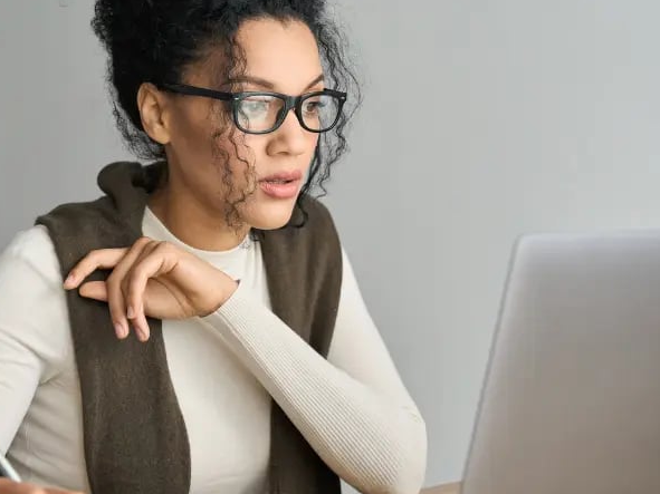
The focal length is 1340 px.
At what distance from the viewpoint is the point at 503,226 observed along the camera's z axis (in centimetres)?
277

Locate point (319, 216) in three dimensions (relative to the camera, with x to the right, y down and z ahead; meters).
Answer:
(-0.01, -0.04, 1.84)

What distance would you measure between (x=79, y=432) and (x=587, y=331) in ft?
2.48

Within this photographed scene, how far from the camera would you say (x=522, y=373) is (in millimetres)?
949

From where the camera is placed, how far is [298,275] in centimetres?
175

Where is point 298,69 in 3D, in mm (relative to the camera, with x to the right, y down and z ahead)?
(-37, -210, 1586)

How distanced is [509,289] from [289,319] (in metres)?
0.81

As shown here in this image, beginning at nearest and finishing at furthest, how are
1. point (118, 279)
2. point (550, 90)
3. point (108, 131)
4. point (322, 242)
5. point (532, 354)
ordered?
1. point (532, 354)
2. point (118, 279)
3. point (322, 242)
4. point (550, 90)
5. point (108, 131)

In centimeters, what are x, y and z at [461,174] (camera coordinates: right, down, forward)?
(28, -15, 283)

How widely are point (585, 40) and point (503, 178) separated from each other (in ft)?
1.09

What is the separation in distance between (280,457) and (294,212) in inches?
14.1

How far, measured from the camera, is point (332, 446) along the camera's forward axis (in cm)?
159

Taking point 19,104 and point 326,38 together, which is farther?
point 19,104

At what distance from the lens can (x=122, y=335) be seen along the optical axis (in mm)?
1481

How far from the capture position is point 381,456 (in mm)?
1547

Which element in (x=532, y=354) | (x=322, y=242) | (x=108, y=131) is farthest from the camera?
(x=108, y=131)

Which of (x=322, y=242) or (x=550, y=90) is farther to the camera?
(x=550, y=90)

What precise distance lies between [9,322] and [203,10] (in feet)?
1.43

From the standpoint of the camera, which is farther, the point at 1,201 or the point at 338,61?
the point at 1,201

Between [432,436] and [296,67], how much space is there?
1476mm

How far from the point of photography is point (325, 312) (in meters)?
1.76

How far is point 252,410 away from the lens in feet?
5.42

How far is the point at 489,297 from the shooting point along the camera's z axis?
280cm
